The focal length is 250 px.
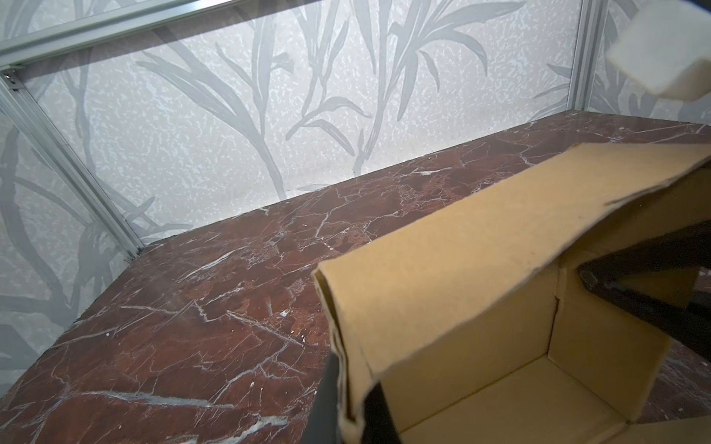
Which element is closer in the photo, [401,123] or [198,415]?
[198,415]

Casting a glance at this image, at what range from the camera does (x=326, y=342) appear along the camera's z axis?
0.262m

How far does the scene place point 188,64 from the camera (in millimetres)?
511

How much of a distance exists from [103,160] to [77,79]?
0.492 feet

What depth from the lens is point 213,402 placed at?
0.785 feet

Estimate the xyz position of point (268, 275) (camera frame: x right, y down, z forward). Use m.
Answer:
(-0.132, 0.078, 0.384)

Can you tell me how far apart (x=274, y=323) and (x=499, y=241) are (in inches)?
11.19

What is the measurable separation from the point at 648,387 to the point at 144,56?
778 mm

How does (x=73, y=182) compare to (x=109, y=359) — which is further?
(x=73, y=182)

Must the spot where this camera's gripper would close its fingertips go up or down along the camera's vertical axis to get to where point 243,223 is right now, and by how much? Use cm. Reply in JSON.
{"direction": "up", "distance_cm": 4.5}

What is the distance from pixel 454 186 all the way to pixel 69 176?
0.797m

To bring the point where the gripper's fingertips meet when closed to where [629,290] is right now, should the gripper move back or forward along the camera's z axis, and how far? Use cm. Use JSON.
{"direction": "forward", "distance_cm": 2.5}

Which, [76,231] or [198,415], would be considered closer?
[198,415]

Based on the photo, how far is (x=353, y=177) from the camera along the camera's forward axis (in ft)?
2.181

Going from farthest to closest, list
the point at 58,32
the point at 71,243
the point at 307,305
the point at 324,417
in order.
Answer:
the point at 71,243 → the point at 58,32 → the point at 307,305 → the point at 324,417

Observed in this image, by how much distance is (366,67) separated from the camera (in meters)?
0.568

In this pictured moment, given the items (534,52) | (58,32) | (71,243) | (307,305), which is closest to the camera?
(307,305)

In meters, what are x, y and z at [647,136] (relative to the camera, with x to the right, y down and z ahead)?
(0.517, -0.140, 0.441)

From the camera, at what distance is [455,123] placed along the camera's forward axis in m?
0.650

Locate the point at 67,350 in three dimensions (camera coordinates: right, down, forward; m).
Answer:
(-0.412, 0.174, 0.359)

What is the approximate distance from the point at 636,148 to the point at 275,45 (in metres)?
0.594

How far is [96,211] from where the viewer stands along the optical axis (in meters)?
0.569

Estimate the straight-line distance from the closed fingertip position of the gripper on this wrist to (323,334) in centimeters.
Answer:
19.1

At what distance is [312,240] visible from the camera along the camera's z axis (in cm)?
43.4

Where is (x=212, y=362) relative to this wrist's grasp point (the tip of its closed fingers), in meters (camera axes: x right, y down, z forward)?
(-0.157, 0.096, 0.183)

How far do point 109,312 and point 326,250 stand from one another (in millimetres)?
370

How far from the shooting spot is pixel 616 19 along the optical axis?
1.791 feet
